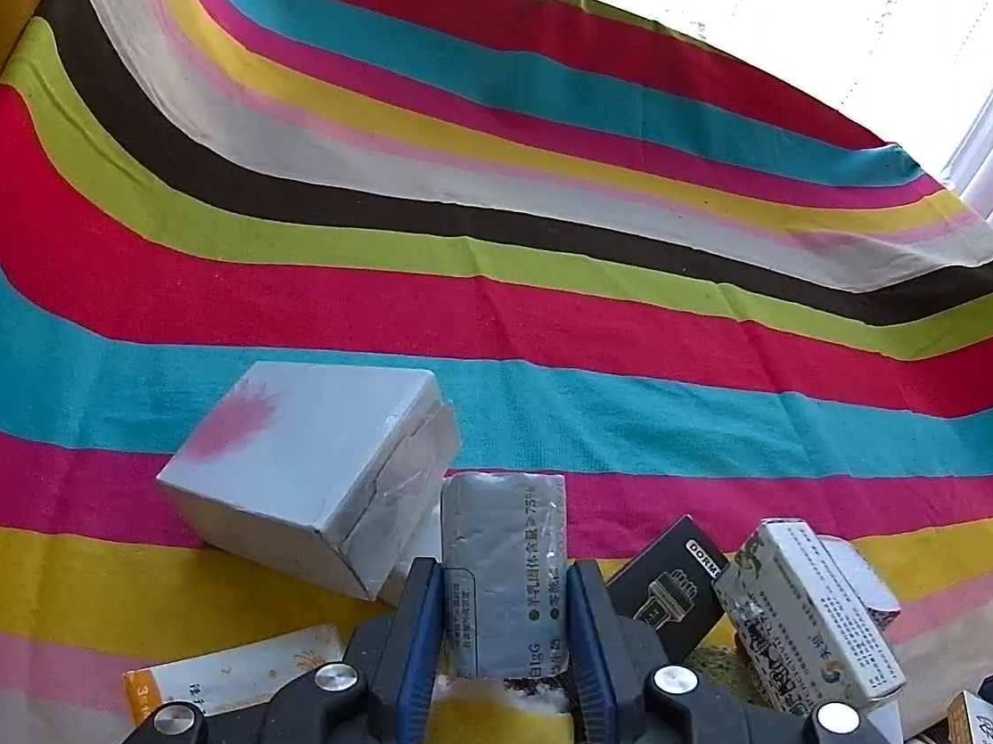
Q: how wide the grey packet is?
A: 2.5 centimetres
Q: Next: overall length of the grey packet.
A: 4.4 centimetres
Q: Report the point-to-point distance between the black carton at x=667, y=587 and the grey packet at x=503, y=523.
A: 9.4 centimetres
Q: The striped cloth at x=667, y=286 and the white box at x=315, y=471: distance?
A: 29.9 centimetres
